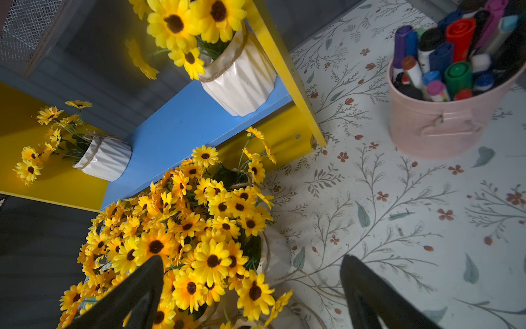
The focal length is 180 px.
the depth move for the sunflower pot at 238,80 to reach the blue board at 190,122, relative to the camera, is farther
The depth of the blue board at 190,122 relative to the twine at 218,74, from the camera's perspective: farther.
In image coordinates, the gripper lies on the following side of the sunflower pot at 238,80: right.
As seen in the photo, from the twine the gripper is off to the right.
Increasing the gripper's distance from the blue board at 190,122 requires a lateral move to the right.
